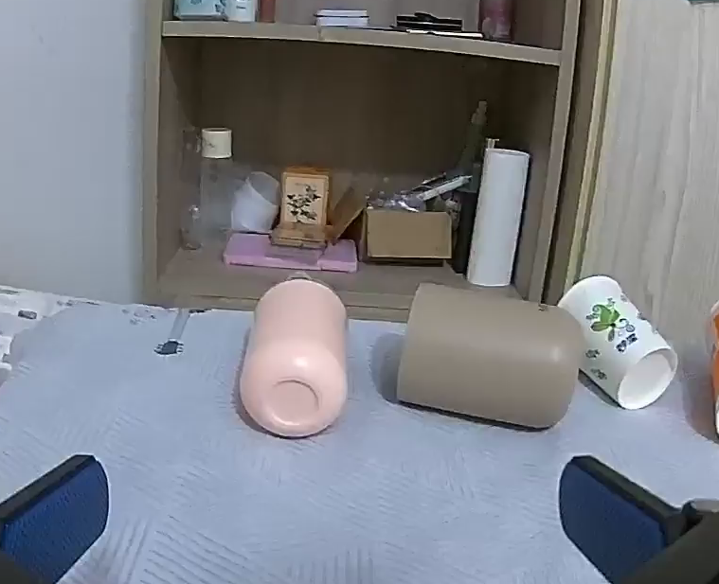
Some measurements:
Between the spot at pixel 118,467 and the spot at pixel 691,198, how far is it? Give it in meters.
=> About 0.691 m.
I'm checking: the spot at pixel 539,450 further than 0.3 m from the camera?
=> Yes.
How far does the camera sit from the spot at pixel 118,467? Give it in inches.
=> About 13.4 in.
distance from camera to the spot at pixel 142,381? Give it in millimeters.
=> About 424 mm.
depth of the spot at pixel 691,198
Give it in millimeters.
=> About 759 mm.
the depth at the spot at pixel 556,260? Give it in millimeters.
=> About 840 mm.
